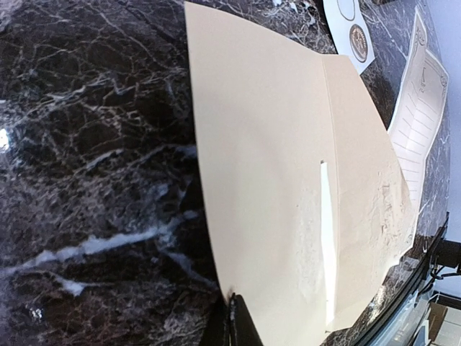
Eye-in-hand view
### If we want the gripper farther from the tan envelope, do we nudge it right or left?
left

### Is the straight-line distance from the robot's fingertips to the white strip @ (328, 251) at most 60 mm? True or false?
false

